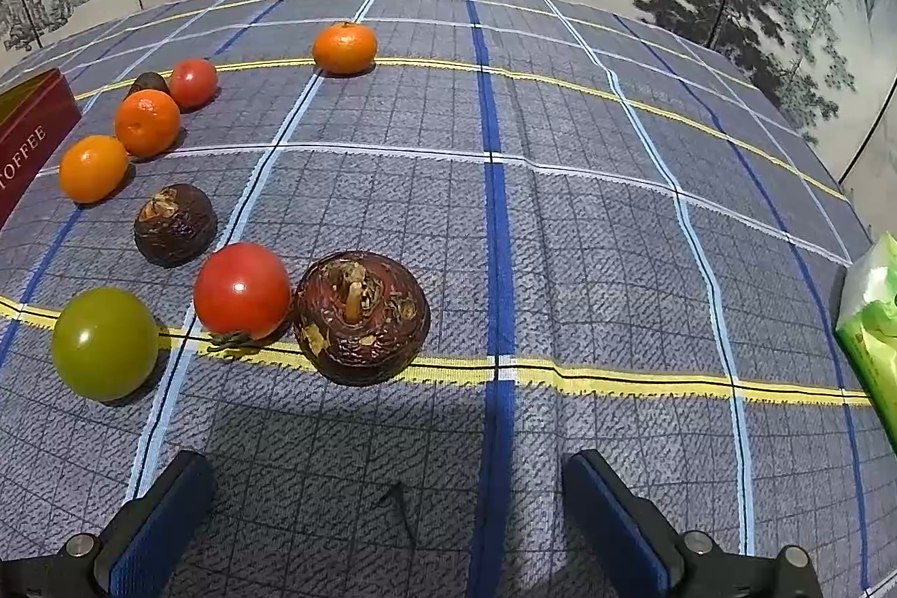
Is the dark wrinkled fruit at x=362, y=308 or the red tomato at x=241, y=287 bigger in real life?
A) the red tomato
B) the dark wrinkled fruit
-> B) the dark wrinkled fruit
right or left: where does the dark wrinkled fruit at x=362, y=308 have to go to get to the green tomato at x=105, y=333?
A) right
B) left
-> B) left
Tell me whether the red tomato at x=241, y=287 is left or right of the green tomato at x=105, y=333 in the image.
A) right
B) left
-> A) right
